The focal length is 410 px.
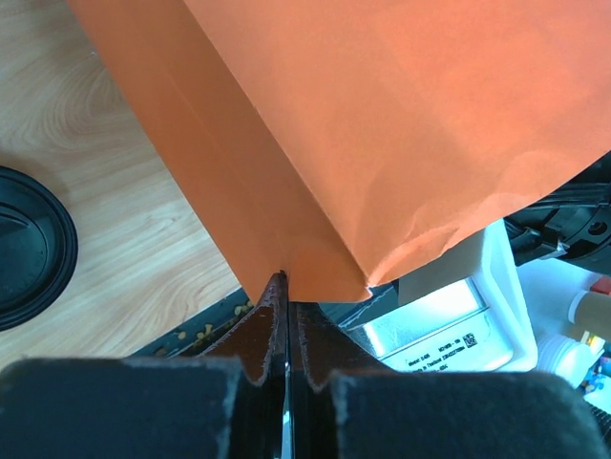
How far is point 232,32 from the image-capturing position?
0.113 meters

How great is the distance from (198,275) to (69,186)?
0.371 feet

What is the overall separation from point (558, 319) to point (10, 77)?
822mm

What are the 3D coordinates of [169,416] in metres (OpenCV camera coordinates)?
(-0.010, 0.014, 0.030)

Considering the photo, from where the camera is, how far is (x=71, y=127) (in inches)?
9.85

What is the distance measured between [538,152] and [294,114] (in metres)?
0.066

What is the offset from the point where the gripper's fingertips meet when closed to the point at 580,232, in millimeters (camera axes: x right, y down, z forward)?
(108, -18, 6)

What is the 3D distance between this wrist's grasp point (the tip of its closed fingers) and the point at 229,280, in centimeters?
20.2

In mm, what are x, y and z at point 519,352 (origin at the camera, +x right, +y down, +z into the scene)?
(55, 31, 106)

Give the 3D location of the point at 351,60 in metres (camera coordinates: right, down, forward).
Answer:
(0.012, -0.045, 0.110)

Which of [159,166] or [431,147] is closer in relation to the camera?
[431,147]

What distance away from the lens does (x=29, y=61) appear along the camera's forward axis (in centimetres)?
23.1

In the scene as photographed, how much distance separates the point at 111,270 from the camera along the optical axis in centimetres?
28.5

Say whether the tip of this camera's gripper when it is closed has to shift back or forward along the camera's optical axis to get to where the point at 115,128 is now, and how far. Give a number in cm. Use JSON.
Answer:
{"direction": "forward", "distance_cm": 11.5}

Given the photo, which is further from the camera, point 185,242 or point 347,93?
point 185,242

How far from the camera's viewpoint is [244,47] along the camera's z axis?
113 millimetres

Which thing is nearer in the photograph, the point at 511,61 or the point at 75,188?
the point at 511,61

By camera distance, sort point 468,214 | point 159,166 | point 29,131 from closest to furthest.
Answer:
point 468,214, point 29,131, point 159,166

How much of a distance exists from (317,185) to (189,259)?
0.754 feet

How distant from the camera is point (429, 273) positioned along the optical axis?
12.2 centimetres

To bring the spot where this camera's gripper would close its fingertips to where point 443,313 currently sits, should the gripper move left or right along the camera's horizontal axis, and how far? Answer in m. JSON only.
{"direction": "right", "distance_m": 0.045}

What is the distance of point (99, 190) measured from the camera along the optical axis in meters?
0.268

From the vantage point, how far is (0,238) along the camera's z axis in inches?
8.75

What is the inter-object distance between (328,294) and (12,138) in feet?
0.739

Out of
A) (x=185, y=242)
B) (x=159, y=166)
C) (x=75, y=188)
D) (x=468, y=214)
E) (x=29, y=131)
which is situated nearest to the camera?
(x=468, y=214)

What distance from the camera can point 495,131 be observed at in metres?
0.109

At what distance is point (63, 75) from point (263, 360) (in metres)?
0.245
